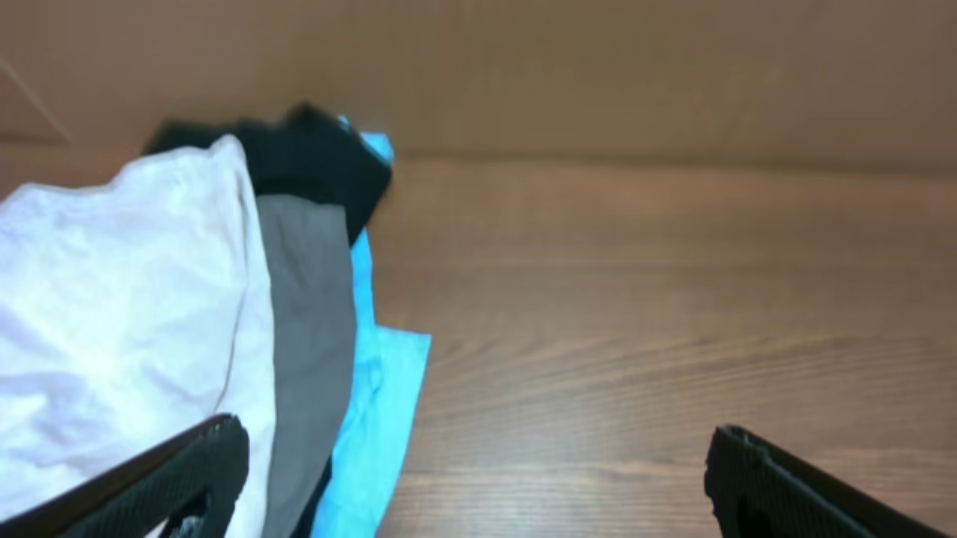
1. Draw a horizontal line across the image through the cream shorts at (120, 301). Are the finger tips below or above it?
below
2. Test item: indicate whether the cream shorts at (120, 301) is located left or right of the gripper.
left
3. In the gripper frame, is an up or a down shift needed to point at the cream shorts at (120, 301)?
down
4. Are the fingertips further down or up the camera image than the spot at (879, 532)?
up
